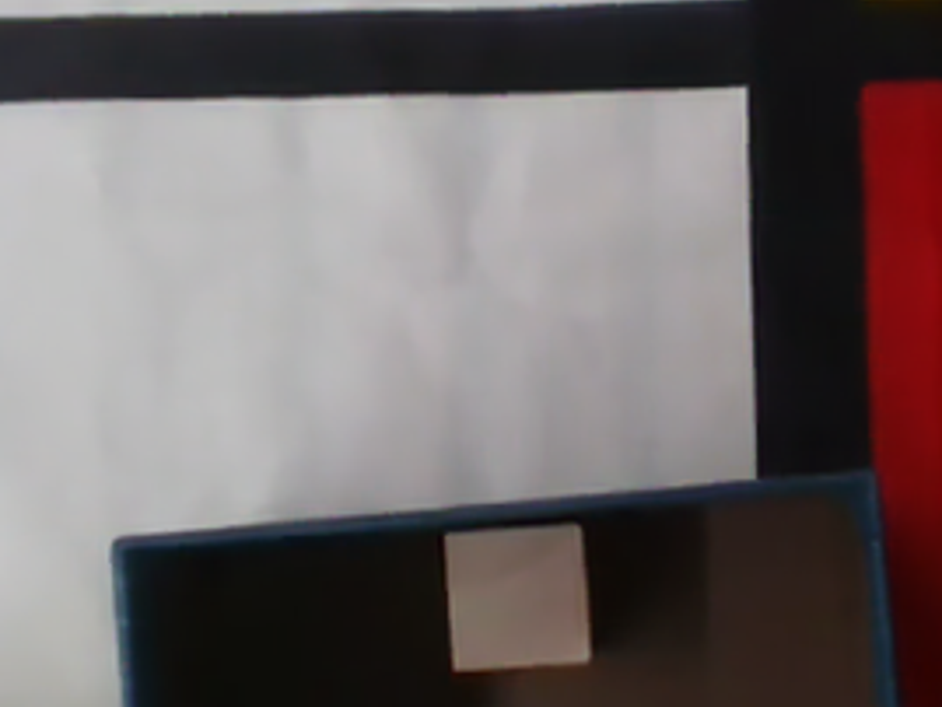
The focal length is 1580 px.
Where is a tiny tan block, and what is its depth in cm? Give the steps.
Location: (520, 614)
Edges: (448, 603), (587, 592)
Span in the image = √((587 − 448)² + (603 − 592)²) = 139 px
Actual span ≈ 3.0 cm
Depth = focal length × actual span ÷ span in the image = 1580 × 3.0 ÷ 139 = 34.1 cm
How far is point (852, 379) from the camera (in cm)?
36.9
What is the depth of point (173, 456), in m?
0.369
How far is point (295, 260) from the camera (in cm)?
37.2
